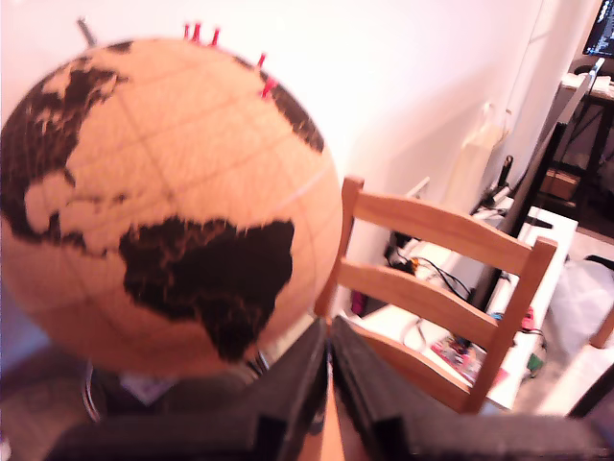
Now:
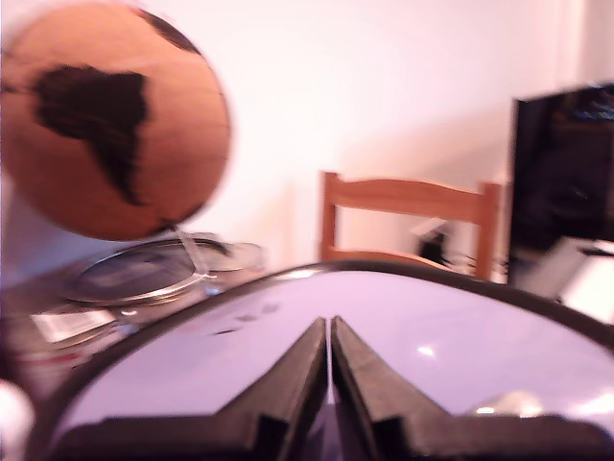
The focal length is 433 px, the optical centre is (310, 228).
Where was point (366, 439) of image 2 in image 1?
on the gripper
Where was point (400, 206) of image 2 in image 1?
[426, 235]
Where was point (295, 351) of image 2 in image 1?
on the gripper
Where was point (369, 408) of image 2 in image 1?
on the gripper
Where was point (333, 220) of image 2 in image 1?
[346, 231]
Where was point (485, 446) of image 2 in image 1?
on the gripper
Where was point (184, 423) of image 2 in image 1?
on the gripper
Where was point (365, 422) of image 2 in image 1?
on the gripper
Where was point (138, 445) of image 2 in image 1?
on the gripper
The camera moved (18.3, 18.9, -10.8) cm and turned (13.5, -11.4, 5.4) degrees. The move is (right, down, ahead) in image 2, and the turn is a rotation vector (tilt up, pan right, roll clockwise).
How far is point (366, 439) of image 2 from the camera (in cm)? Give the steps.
Match in image 1: it moves with the camera, so can't triangulate
Estimated depth ≈ 7.8 cm
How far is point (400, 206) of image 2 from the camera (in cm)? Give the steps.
Match in image 1: (426, 235)
Lens distortion: small
Corrected for the turn = (426, 235) rotated by (-13.5, 11.4, -5.4) degrees = (536, 328)
Disparity in x = 536 - 400 = 136 px
Pixels from centre = 536 - 310 = 226 px
Depth = (focal length · move right - pixels from centre · move ahead) / disparity = (433 · 18.3 - 226 · (-10.8)) / 136 = (7923.9 - (-2440.8)) / 136 = 10364.7 / 136 = 76.2 cm
